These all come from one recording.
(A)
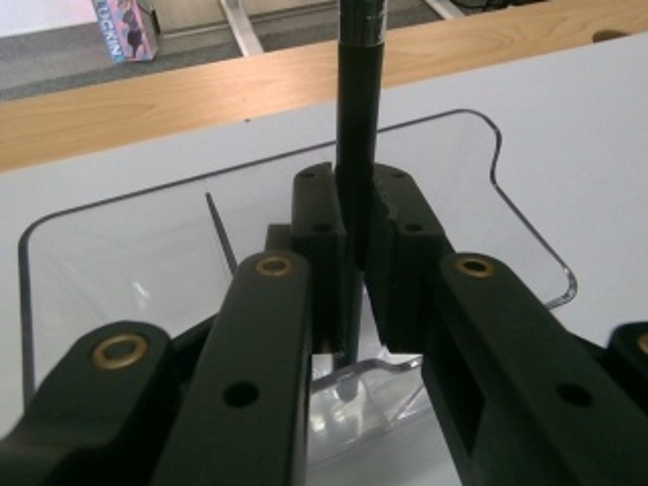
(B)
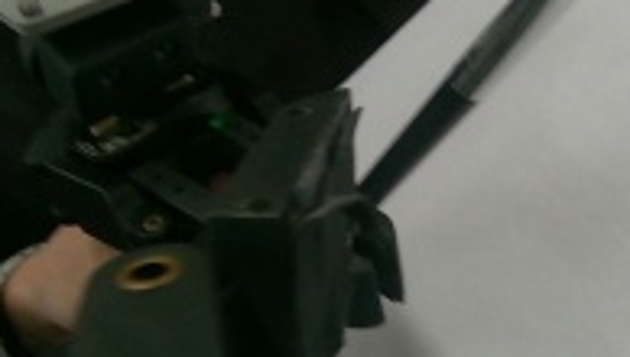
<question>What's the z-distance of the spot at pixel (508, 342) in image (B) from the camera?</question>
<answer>28.4cm.</answer>
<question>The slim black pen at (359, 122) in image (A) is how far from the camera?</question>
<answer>9.6cm.</answer>
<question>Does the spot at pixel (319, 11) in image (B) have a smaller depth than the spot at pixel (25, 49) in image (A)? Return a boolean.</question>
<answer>True</answer>
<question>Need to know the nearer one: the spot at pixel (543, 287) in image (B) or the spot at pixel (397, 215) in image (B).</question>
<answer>The spot at pixel (543, 287) in image (B).</answer>
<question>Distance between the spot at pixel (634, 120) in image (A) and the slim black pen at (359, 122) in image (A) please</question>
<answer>28.8cm.</answer>
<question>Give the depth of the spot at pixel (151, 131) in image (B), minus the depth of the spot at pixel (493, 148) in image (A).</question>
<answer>11.6cm.</answer>
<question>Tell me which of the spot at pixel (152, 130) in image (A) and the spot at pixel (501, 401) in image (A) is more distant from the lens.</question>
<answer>The spot at pixel (152, 130) in image (A).</answer>
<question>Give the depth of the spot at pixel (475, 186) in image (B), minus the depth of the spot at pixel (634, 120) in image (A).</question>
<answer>6.8cm.</answer>
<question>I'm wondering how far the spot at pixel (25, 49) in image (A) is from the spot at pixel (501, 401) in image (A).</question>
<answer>174.3cm.</answer>
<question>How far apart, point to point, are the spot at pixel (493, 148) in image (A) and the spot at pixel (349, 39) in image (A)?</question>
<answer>6.2cm.</answer>
